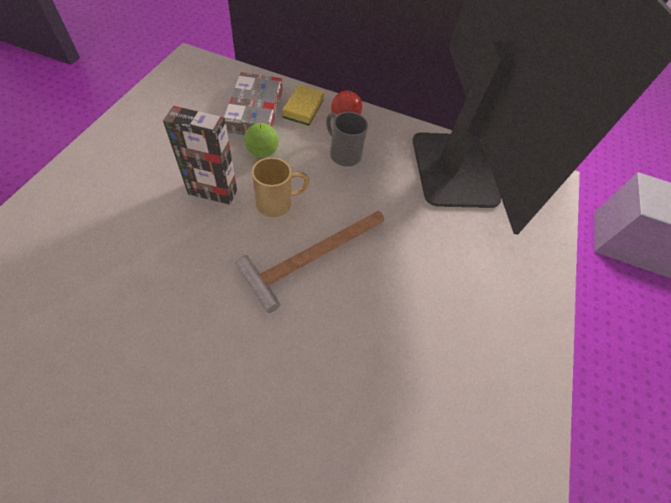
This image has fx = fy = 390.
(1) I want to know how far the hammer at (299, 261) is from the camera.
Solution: approximately 27.4 inches
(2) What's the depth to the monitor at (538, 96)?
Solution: approximately 22.8 inches
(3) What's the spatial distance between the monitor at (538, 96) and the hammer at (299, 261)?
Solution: approximately 17.9 inches
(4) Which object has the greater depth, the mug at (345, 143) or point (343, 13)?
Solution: point (343, 13)
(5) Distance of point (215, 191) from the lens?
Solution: approximately 29.4 inches
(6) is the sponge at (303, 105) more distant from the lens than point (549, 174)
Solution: yes
